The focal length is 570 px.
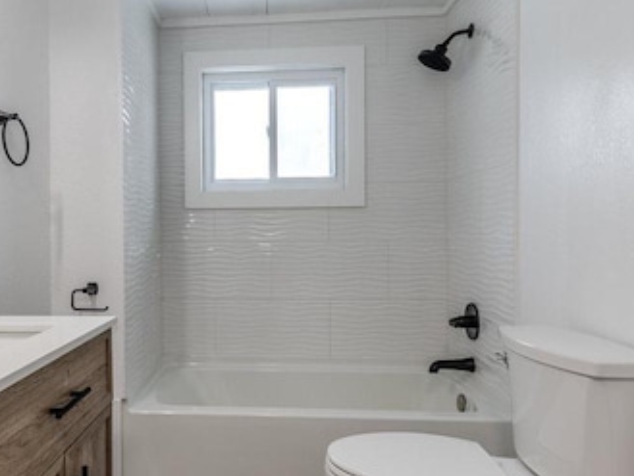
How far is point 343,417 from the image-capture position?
2.31 metres

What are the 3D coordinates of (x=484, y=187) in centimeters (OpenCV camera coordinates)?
(72, -22, 268)

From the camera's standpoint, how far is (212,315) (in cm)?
312

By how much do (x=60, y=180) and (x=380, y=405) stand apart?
196cm

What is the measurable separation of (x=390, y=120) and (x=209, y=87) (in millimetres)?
1031

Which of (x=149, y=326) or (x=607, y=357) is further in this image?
(x=149, y=326)

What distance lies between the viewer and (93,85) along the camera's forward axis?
2.24m

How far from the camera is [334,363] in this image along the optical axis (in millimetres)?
3167

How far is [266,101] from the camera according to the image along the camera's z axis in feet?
10.7

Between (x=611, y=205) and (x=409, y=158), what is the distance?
156cm

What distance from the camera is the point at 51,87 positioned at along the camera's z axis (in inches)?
87.5

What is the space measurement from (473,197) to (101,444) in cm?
208

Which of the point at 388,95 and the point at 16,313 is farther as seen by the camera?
the point at 388,95

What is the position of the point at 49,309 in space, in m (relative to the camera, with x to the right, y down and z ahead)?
(-1.11, 0.29, 2.19)

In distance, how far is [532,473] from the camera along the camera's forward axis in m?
1.73

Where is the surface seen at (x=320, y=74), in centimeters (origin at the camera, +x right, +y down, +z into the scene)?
(0, -92, 326)

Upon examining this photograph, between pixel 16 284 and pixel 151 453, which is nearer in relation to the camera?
pixel 16 284

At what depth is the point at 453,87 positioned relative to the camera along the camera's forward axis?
3.11 meters

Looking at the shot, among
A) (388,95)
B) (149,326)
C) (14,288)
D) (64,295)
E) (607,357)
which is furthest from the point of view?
(388,95)

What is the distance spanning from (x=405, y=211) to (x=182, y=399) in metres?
1.56

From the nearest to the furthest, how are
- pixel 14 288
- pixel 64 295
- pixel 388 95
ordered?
pixel 14 288, pixel 64 295, pixel 388 95

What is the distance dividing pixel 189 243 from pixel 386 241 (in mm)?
1080

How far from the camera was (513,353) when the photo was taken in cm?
178
